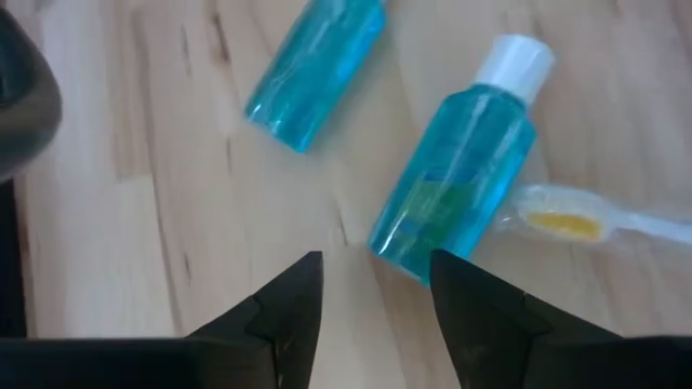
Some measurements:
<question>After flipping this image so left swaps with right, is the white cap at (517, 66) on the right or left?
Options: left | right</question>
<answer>left</answer>
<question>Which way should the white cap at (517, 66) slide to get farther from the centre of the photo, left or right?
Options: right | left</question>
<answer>right</answer>
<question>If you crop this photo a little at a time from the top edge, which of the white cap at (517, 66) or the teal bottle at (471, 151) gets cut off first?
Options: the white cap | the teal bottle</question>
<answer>the white cap</answer>
